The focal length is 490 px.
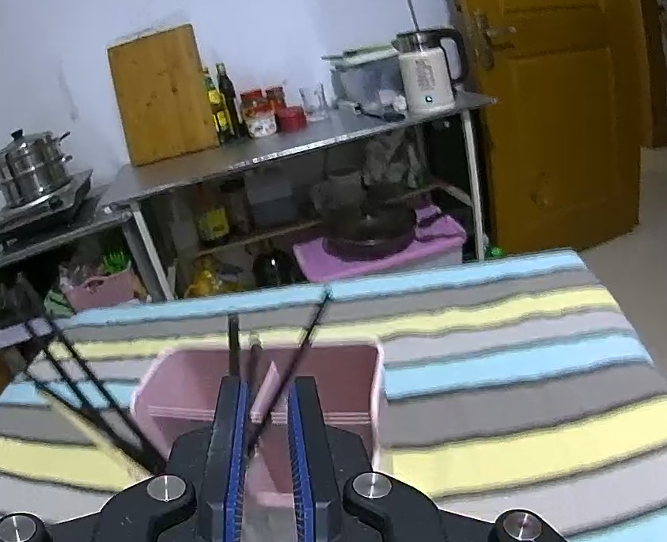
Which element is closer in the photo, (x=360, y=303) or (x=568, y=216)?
(x=360, y=303)

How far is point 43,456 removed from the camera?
1.341 feet

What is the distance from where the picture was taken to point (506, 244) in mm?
1708

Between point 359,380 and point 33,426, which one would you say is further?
point 33,426

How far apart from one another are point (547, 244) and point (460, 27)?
87.5 centimetres

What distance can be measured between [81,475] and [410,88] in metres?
1.285

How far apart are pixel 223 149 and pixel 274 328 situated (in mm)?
1043

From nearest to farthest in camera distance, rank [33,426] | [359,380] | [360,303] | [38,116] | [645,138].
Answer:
[359,380]
[33,426]
[360,303]
[38,116]
[645,138]

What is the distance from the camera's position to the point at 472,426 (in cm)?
37.2

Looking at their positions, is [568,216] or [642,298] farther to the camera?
[568,216]

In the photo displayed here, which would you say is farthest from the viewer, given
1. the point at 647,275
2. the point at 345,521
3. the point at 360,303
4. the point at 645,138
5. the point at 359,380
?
the point at 645,138

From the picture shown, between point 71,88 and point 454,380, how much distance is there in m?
1.606

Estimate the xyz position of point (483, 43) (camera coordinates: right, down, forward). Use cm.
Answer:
(50.0, -71.6, 138.7)

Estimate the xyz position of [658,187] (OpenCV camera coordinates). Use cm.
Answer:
(181.1, -44.7, 222.0)

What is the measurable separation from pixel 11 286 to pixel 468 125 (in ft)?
4.992

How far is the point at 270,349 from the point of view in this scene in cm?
30.4

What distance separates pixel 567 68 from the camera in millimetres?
1500

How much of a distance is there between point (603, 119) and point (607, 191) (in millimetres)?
301

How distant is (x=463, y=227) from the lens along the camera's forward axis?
156.4 centimetres

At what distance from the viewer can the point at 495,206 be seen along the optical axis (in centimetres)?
162.9

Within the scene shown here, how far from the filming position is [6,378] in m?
1.383

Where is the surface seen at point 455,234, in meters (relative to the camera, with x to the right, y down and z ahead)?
(0.392, -0.115, 1.526)

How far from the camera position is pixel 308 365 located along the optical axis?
0.296m
